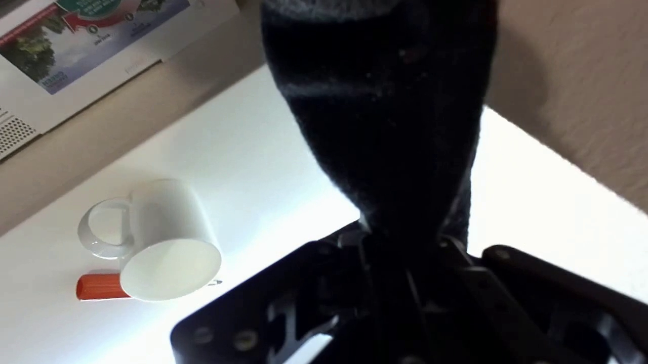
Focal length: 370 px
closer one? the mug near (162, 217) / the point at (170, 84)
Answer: Should be the mug near (162, 217).
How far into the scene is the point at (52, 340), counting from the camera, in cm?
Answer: It's roughly 49.1 centimetres from the lens.
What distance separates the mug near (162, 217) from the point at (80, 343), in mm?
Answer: ~316 millimetres
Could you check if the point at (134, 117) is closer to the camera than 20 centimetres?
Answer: No.
